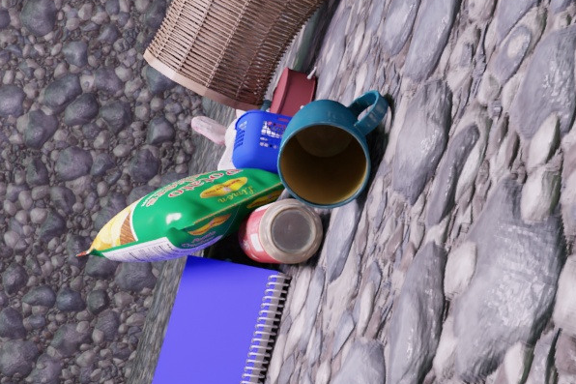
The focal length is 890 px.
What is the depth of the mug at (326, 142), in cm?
83.0
